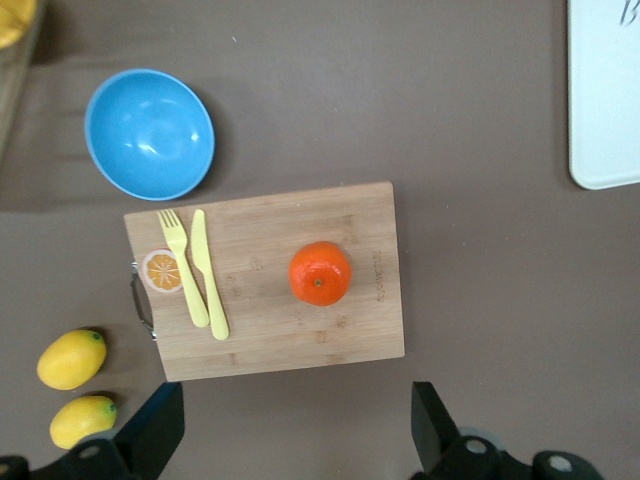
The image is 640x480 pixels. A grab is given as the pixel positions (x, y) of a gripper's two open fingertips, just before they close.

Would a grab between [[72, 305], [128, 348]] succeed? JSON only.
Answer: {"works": false, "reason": "misses"}

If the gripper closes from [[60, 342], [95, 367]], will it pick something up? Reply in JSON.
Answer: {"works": false, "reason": "too_narrow"}

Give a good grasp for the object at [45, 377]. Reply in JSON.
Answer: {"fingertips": [[51, 333], [103, 377]]}

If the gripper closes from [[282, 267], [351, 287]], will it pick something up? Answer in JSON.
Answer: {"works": true}

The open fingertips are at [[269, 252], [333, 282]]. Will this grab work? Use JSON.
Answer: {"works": false, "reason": "finger_hits_object"}

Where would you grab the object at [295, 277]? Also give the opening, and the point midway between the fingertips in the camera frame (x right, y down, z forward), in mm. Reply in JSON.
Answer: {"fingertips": [[282, 274], [358, 272]], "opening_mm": 90, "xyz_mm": [-4, 35, 461]}

